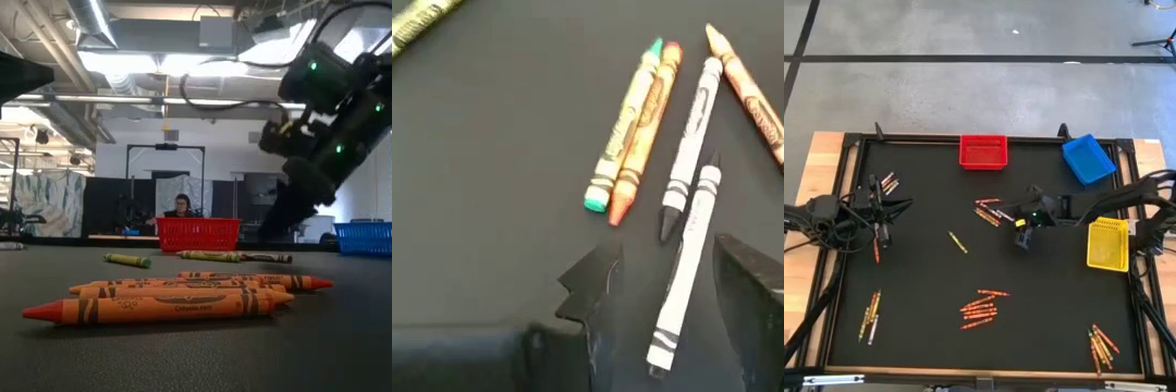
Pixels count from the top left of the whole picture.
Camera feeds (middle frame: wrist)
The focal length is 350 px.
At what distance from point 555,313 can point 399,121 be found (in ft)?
0.45

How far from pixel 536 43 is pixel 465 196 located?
0.275 feet

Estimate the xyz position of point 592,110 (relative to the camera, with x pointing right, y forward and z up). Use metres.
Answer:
(0.003, 0.162, 0.039)

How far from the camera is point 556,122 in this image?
0.16m

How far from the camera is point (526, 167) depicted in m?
0.15

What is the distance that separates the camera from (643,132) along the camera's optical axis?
15.0cm

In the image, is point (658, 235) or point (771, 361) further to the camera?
point (658, 235)

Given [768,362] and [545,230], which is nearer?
[768,362]

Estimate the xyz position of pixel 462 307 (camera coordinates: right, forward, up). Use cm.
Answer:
(-4.5, 13.5, -4.0)

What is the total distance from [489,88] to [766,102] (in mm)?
125

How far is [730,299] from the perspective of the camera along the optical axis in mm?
89

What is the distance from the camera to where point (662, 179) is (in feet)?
0.48

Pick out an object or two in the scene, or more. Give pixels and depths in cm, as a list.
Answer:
- white crayon (685,261): 12.9 cm

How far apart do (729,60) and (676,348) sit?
129mm

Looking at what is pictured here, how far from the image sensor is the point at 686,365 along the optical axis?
121 mm

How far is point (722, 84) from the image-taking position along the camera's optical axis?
16.3 centimetres

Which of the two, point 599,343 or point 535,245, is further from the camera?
point 535,245

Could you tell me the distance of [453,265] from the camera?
141 mm
